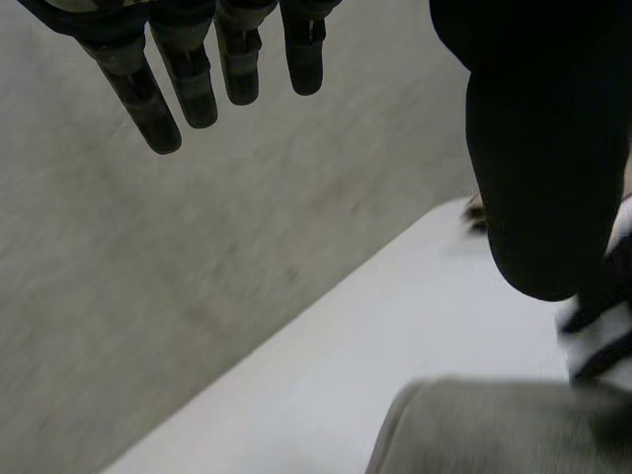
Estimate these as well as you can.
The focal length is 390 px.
farther one between pixel (76, 119) and pixel (326, 450): pixel (76, 119)
pixel (457, 232) depth estimate: 27.9 inches
pixel (121, 217) depth from viewpoint: 22.6 inches
